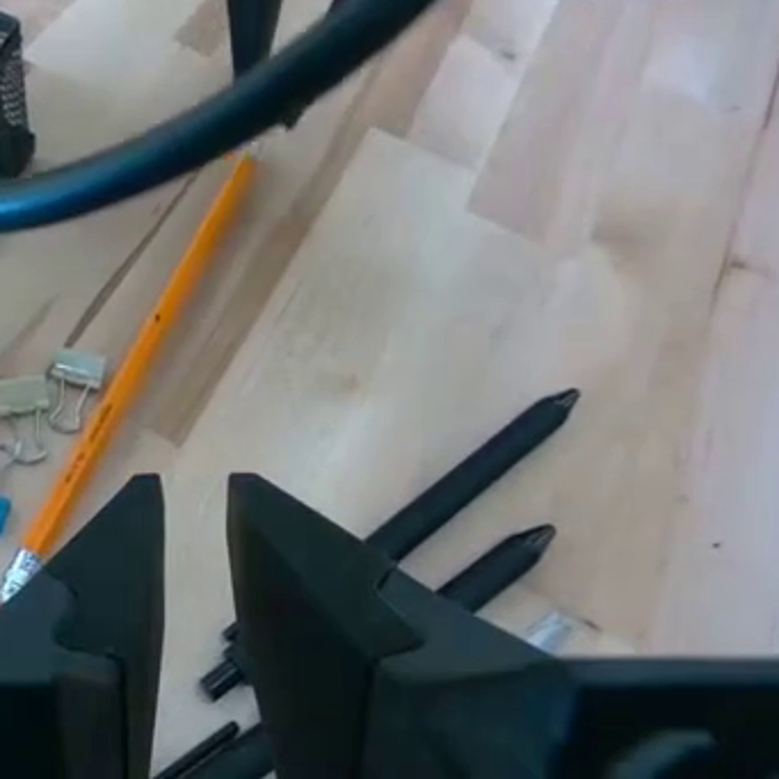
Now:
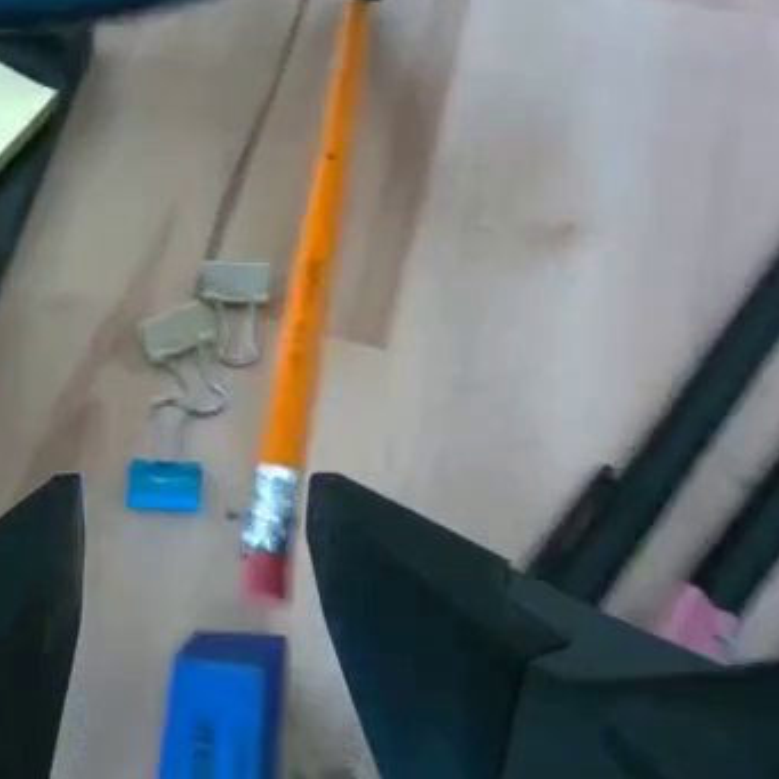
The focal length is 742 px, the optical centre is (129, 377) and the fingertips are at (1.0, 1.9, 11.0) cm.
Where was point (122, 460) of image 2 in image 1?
out of view
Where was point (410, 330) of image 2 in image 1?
[201, 436]
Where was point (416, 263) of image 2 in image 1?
[225, 386]
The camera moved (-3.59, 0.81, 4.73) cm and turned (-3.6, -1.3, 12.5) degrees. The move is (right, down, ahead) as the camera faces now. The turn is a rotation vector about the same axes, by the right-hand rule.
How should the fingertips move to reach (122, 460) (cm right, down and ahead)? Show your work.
Same point in image 1: out of view, so can't triangulate
Depth ≈ 15.8 cm
Right of the camera = (x − centre x) × depth / focal length = (122 − 129) × 15.8 / 742 = -0.1 cm
Down from the camera = (y − centre y) × depth / focal length = (460 − 377) × 15.8 / 742 = 1.8 cm
Offset = (right, down, depth) − fingertips = (-0.1, 1.8, 15.8) − (1.0, 1.9, 11.0) = (-1.1, -0.1, 4.8) cm
Between the fingers? no
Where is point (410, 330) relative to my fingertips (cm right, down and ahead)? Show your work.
Same point in image 1: (201, 436)
Lens distortion: small
Corrected for the turn = (201, 436) rotated by (3.6, 1.3, -12.5) degrees = (224, 371)
Disparity in x = 224 − 410 = -186 px
Pixels from centre = 224 − 129 = 95 px
Depth = (focal length × move right − pixels from centre × move ahead) / disparity = (742 × (-3.59) − 95 × 4.73) / (-186) = (-2663.78 − 449.35) / (-186) = -3113.13 / (-186) = 16.7 cm
Right of the camera = (x − centre x) × depth / focal length = (410 − 129) × 16.7 / 742 = 6.3 cm
Down from the camera = (y − centre y) × depth / focal length = (330 − 377) × 16.7 / 742 = -1.1 cm
Offset = (right, down, depth) − fingertips = (6.3, -1.1, 16.7) − (1.0, 1.9, 11.0) = (5.3, -3.0, 5.7) cm
Between the fingers? no
